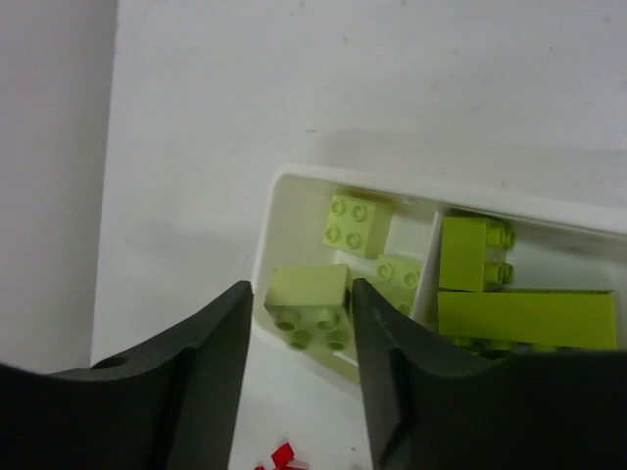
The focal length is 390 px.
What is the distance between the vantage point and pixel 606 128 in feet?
0.54

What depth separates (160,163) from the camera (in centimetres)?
43.4

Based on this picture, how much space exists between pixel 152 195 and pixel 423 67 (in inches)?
13.30

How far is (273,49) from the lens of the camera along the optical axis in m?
0.31

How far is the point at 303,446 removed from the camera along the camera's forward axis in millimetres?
273

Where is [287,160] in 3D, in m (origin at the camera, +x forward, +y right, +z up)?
(0.295, -0.021, 0.059)

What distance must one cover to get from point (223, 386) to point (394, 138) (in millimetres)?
178

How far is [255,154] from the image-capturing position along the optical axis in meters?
0.32

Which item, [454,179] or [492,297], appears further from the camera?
[454,179]

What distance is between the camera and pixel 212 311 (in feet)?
0.35

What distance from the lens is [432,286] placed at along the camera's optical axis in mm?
175

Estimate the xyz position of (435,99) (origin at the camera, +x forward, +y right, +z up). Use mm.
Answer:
(216, 68, 78)

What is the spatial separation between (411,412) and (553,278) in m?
0.14

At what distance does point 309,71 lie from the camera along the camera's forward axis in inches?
11.17

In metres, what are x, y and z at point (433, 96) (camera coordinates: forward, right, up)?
(0.217, 0.067, 0.080)

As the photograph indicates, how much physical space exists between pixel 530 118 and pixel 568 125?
0.02m

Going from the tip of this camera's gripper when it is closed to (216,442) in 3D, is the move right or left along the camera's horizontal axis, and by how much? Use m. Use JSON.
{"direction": "left", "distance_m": 0.020}

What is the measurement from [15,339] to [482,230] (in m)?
0.65

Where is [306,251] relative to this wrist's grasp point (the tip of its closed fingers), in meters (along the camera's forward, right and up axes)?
(0.086, 0.000, 0.011)

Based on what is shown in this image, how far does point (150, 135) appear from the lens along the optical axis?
0.45 m

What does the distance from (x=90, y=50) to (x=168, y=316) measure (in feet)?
1.48

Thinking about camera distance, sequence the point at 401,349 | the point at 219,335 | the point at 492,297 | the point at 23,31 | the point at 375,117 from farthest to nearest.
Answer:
the point at 23,31 → the point at 375,117 → the point at 492,297 → the point at 219,335 → the point at 401,349

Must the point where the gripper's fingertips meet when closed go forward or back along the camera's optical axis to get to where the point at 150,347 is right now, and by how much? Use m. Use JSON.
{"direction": "back", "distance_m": 0.064}

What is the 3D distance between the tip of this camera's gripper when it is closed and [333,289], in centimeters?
1.2

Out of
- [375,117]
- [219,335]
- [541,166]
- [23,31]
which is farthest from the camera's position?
[23,31]

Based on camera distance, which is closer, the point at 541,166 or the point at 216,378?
the point at 216,378

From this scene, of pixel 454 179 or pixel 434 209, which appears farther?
pixel 454 179
